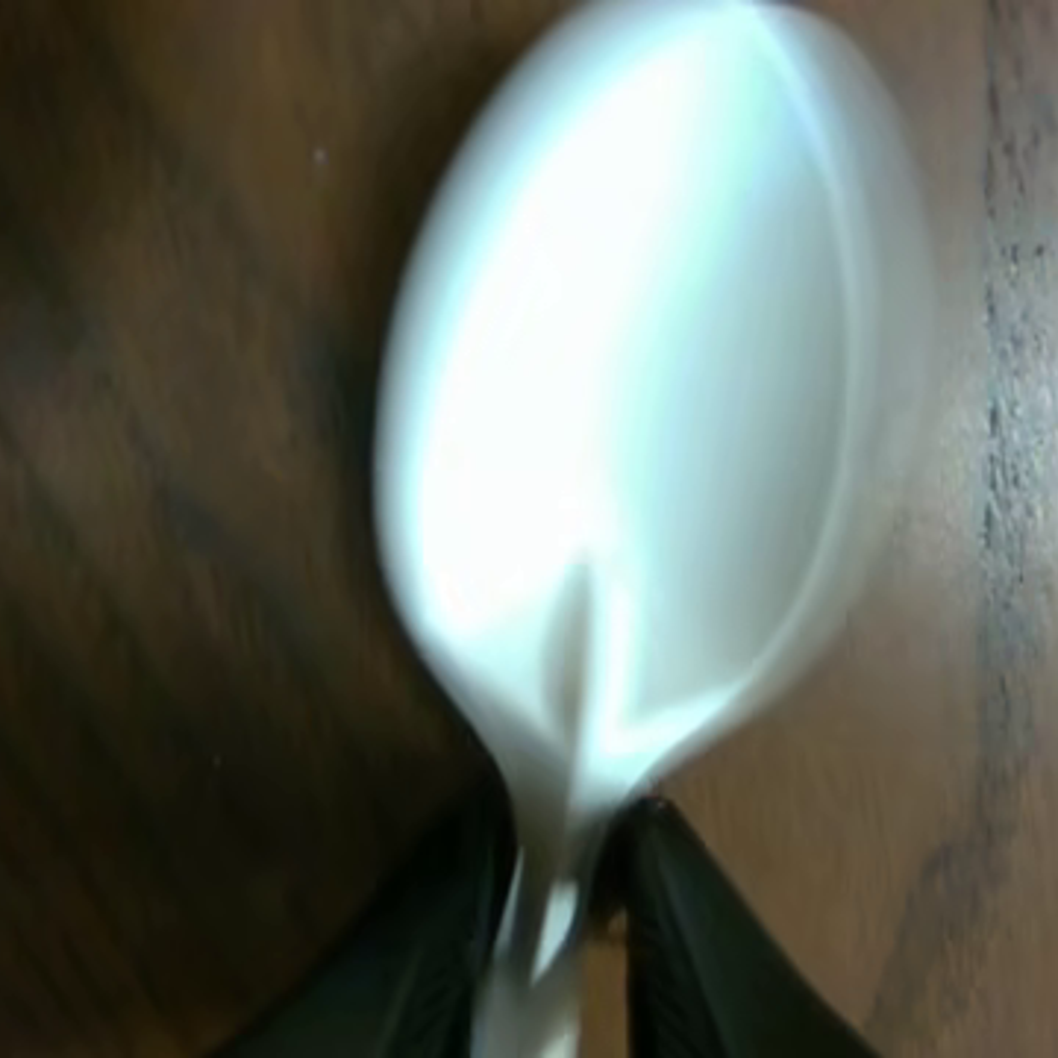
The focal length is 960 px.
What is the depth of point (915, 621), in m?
0.091
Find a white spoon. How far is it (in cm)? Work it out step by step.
Location: (653, 383)
Endpoints: (381, 520), (874, 538)
Apparent size = sqrt((874 - 381)^2 + (538 - 520)^2) = 493 px
Real size: about 4.5 cm
Distance = focal length * real size / apparent size = 960 * 4.5 / 493 = 8.8 cm
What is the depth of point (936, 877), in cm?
9.9
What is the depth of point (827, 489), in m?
0.086
